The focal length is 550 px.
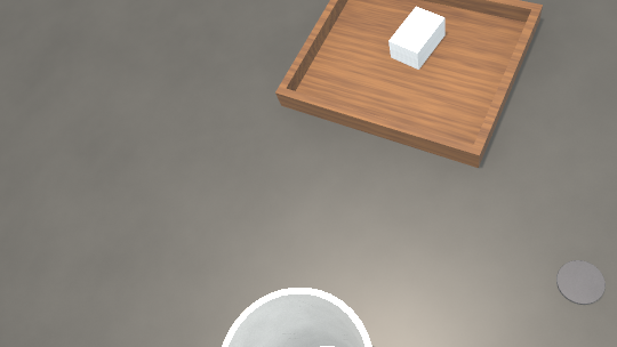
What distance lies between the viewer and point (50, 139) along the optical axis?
17.73 inches

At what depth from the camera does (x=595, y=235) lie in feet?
1.050

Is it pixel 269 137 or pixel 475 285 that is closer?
pixel 475 285

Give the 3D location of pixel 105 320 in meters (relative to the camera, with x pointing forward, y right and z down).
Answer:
(0.366, -0.133, 0.097)

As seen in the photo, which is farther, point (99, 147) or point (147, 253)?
point (99, 147)

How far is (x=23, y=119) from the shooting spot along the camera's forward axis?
0.468m

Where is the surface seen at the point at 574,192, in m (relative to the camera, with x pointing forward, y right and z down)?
(0.335, 0.163, 0.011)

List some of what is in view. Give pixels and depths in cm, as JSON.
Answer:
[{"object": "coin", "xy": [581, 282], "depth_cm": 30.8}, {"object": "cup", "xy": [297, 341], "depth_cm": 30.8}, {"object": "tray", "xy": [402, 94], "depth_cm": 39.1}, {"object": "block", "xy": [417, 38], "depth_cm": 38.8}]

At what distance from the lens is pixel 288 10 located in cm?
45.7

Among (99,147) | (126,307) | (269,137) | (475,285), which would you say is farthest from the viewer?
(99,147)

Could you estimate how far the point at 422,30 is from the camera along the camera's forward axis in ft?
1.280

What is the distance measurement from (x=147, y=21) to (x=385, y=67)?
22.2 centimetres

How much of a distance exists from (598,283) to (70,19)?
478 mm

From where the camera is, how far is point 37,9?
1.740ft

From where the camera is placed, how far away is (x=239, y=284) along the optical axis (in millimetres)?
356

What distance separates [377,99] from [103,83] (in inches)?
9.17

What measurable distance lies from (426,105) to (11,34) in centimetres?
39.2

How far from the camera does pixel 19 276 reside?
1.302ft
